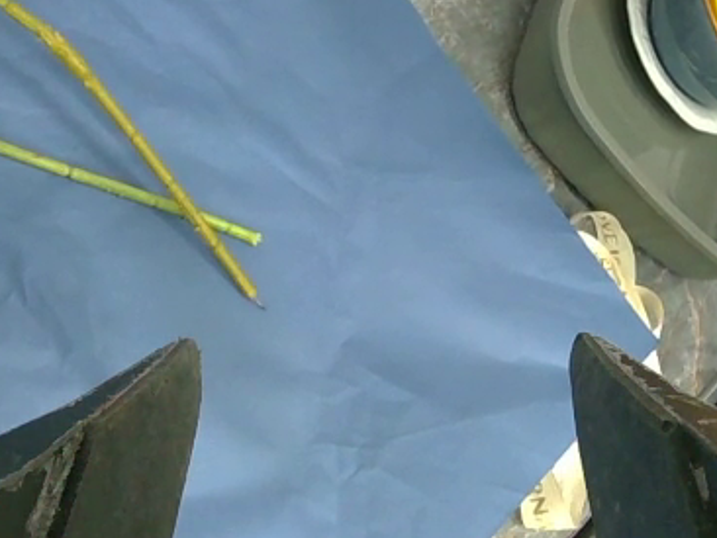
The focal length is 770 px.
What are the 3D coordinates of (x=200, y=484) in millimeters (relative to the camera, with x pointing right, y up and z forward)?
(-66, -91, 327)

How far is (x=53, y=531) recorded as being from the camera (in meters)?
0.086

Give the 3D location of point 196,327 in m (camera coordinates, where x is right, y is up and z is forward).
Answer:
(-0.071, -0.026, 0.341)

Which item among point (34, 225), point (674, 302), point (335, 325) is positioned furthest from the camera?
point (674, 302)

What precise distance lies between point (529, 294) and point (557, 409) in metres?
0.066

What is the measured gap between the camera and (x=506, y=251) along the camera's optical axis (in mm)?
432

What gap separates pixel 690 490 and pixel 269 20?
0.357 meters

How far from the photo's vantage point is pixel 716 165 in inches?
23.39

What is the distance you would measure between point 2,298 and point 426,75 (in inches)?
10.13

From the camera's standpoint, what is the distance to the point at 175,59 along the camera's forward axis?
0.364 m

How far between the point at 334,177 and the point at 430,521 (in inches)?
6.98

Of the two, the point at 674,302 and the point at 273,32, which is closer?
the point at 273,32

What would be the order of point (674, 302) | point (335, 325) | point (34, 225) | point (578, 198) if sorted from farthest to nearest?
point (674, 302), point (578, 198), point (335, 325), point (34, 225)

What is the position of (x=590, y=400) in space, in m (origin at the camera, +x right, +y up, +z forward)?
(0.041, -0.023, 0.132)

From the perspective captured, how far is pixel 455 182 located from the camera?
432 millimetres

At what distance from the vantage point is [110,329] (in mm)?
320

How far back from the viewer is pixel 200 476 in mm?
328

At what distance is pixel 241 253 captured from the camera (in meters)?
0.361

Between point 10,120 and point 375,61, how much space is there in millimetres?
196

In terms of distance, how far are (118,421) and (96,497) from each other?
11 millimetres

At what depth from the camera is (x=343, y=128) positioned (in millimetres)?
408

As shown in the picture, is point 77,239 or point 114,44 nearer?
point 77,239

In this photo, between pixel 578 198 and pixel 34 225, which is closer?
pixel 34 225
